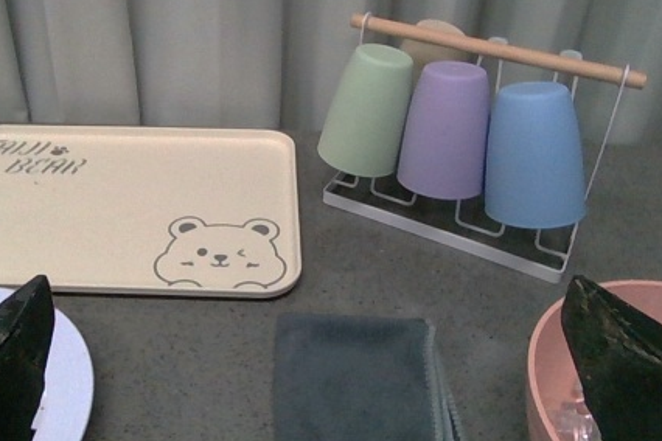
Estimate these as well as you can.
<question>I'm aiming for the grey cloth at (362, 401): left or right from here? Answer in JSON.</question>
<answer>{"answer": "right"}</answer>
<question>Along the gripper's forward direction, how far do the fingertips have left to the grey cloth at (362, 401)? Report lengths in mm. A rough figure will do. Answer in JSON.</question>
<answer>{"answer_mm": 204}</answer>
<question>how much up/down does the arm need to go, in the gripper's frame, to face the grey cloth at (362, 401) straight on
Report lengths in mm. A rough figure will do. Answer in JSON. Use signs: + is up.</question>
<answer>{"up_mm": -290}</answer>
